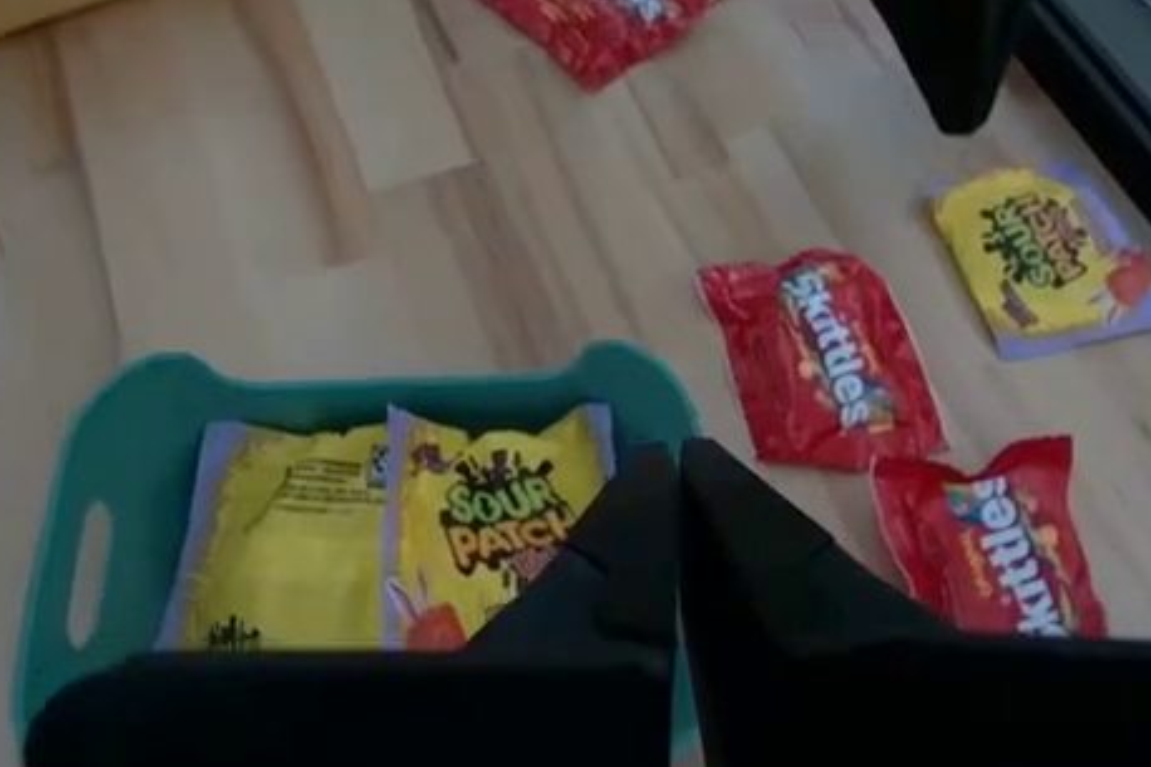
Let's figure out how wide the red packet at 833,388 is. Use mm. Leave out the unit. 65
Estimate the real-world distance between the red packet at 833,388 and the yellow candy packet at 280,569. Use mm. Leave out the unit. 179
What's the distance from my viewpoint to the red packet at 833,388, in mm? Leave out the unit. 273
